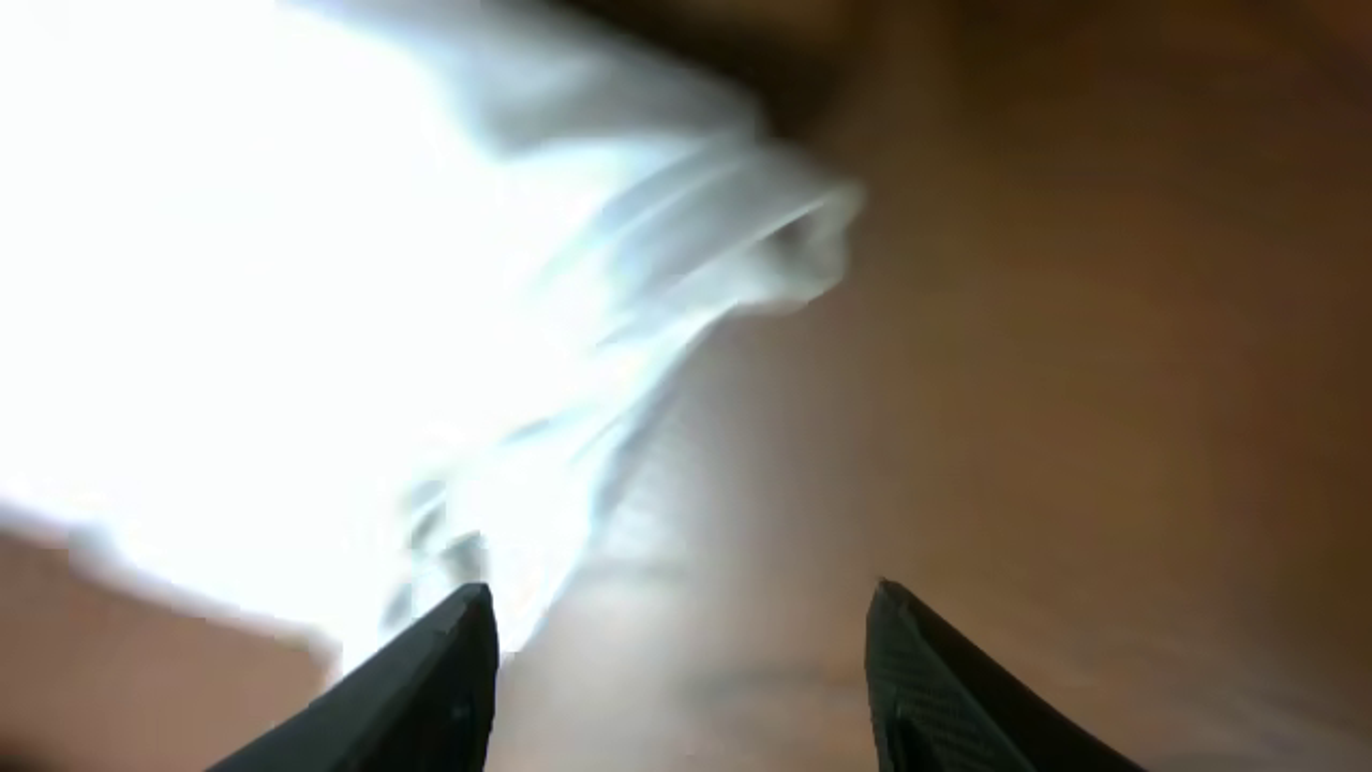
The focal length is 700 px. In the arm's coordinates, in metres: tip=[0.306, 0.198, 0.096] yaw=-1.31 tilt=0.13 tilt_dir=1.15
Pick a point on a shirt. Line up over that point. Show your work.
Shirt: pixel (256, 322)
Going straight down, the gripper lands at: (721, 377)
Error right in the image ≈ -0.139 m
Error up in the image ≈ 0.010 m
Image right, in the arm's axes = (cos(yaw), sin(yaw)) = (cos(-1.31), sin(-1.31)) = (0.258, -0.966)
Image up, in the arm's axes = (-sin(yaw), cos(yaw)) = (0.966, 0.258)
Move = error right × image right + error up × image up = -0.139 × (0.258, -0.966) + 0.010 × (0.966, 0.258) = (-0.026, 0.137) m
Target = tip + move = (0.306, 0.198) + (-0.026, 0.137) = (0.280, 0.335) m
Distance to move = √((-0.026)² + 0.137²) = 0.139 m
Lined up before moving (within 0.02 m)? 0.139 ≥ 0.02, so no
